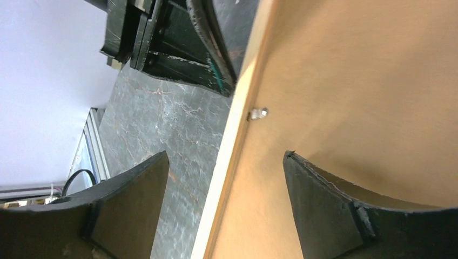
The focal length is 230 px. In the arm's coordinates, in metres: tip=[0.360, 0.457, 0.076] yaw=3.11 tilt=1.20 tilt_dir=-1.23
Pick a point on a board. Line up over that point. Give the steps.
Board: pixel (351, 81)
Going straight down, the gripper lands at: (269, 158)
Error right in the picture ≈ 0.066 m
Error up in the picture ≈ 0.047 m
Picture right, in the arm's axes = (cos(yaw), sin(yaw)) = (cos(3.11), sin(3.11)) = (-1.000, 0.032)
Picture up, in the arm's axes = (-sin(yaw), cos(yaw)) = (-0.032, -1.000)
Move = error right × picture right + error up × picture up = 0.066 × (-1.000, 0.032) + 0.047 × (-0.032, -1.000) = (-0.068, -0.045) m
Target = tip + move = (0.360, 0.457) + (-0.068, -0.045) = (0.292, 0.412) m
Length of the move = √((-0.068)² + (-0.045)²) = 0.082 m
Lined up to begin with (within 0.02 m)? 0.082 ≥ 0.02, so no
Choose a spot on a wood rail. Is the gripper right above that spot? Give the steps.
Wood rail: pixel (246, 81)
Going straight down, the gripper lands at: (269, 158)
Error right in the picture ≈ -0.013 m
Error up in the picture ≈ 0.066 m
Picture right, in the arm's axes = (cos(yaw), sin(yaw)) = (cos(3.11), sin(3.11)) = (-1.000, 0.032)
Picture up, in the arm's axes = (-sin(yaw), cos(yaw)) = (-0.032, -1.000)
Move = error right × picture right + error up × picture up = -0.013 × (-1.000, 0.032) + 0.066 × (-0.032, -1.000) = (0.011, -0.066) m
Target = tip + move = (0.360, 0.457) + (0.011, -0.066) = (0.371, 0.391) m
Length of the move = √(0.011² + (-0.066)²) = 0.067 m
Lined up (within 0.02 m)? 0.067 ≥ 0.02, so no
